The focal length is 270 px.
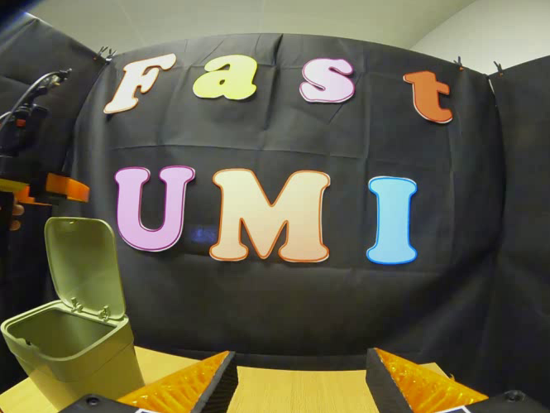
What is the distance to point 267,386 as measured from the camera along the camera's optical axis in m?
0.53

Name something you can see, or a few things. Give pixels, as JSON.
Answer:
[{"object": "bin", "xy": [76, 348]}]

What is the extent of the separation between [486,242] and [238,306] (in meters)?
0.87

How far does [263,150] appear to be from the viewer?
31.65 inches

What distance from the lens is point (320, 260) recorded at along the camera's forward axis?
0.75m

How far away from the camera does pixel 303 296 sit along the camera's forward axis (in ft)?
2.43

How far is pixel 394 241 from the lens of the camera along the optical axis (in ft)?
2.46

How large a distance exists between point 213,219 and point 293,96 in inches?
20.21

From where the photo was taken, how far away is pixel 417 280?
0.73m

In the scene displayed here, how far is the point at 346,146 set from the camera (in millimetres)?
799

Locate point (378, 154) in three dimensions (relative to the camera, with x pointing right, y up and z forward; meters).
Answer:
(0.310, 0.193, 0.790)

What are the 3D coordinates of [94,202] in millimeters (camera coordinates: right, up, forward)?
(-629, 51, 809)

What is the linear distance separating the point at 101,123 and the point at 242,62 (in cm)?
57.4

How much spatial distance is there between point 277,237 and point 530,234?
2.850 ft

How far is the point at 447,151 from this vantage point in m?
0.79
